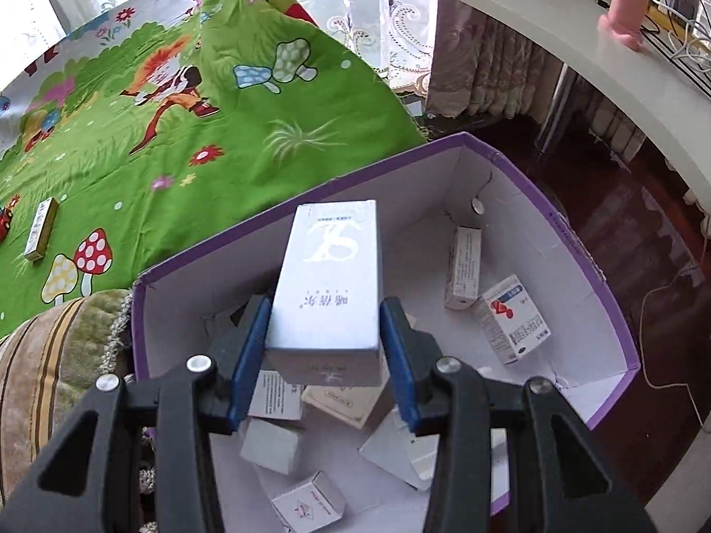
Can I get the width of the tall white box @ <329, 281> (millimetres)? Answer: 41
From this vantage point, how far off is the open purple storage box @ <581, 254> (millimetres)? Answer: 172
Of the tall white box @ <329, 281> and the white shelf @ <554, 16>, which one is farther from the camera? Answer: white shelf
